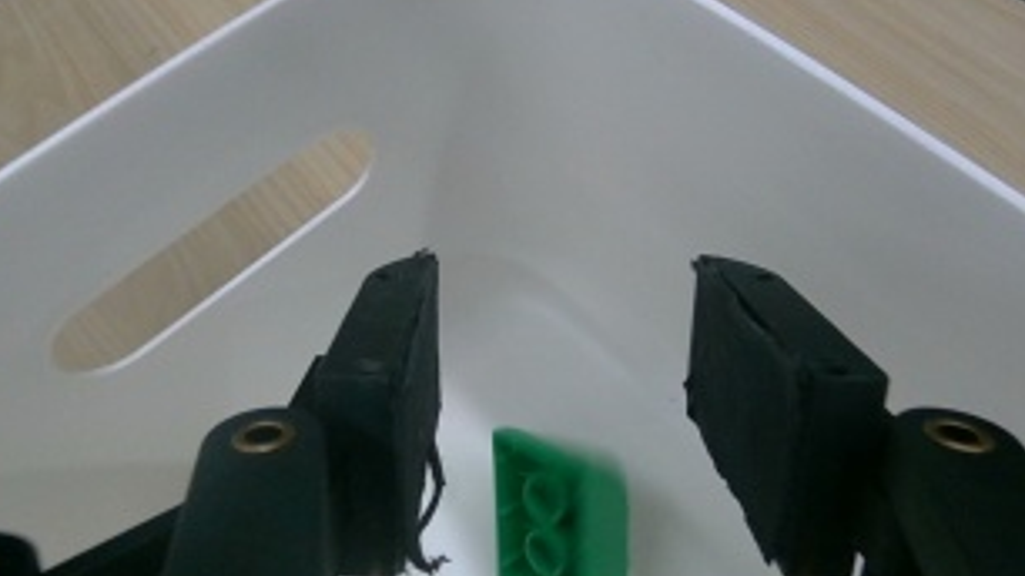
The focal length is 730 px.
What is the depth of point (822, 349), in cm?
7.3
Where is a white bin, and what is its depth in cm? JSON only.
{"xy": [611, 135], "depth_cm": 17.2}
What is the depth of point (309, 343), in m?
0.212
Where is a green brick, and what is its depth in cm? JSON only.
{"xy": [561, 504], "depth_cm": 18.6}
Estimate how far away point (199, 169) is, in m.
0.145
